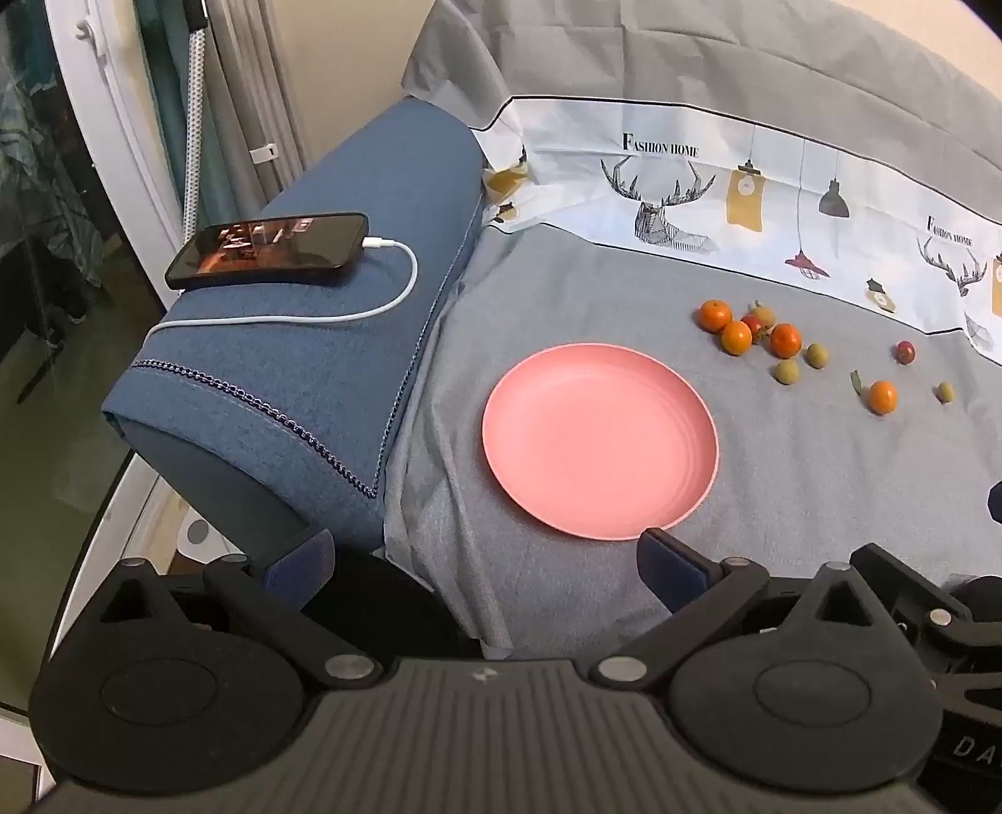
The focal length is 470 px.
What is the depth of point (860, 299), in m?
0.52
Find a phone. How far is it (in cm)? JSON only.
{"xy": [269, 249], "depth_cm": 30.9}
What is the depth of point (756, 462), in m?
0.38
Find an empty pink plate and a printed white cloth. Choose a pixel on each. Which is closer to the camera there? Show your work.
Empty pink plate: at (599, 439), depth ≈ 39.5 cm
Printed white cloth: at (721, 188), depth ≈ 61.0 cm
Comparison: 39.5 < 61.0
Closer: empty pink plate
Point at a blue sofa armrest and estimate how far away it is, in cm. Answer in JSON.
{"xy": [300, 376], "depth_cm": 27.3}
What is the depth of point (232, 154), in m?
0.66
